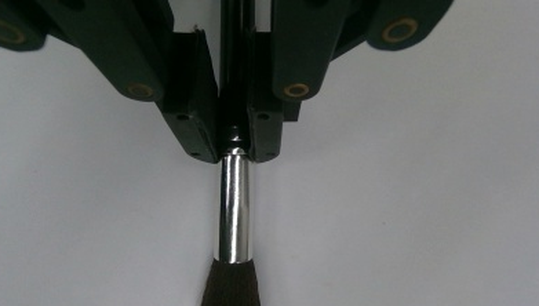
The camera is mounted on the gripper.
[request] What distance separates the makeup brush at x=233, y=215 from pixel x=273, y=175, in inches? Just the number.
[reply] 1
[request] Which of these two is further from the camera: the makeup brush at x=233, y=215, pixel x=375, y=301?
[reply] pixel x=375, y=301
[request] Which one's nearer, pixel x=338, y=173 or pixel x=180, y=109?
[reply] pixel x=180, y=109
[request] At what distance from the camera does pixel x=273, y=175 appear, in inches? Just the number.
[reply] 4
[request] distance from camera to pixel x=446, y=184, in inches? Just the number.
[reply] 5
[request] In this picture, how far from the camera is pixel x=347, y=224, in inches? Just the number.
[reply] 5
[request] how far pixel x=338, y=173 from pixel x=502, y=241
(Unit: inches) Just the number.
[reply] 3
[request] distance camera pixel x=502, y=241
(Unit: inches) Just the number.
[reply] 5
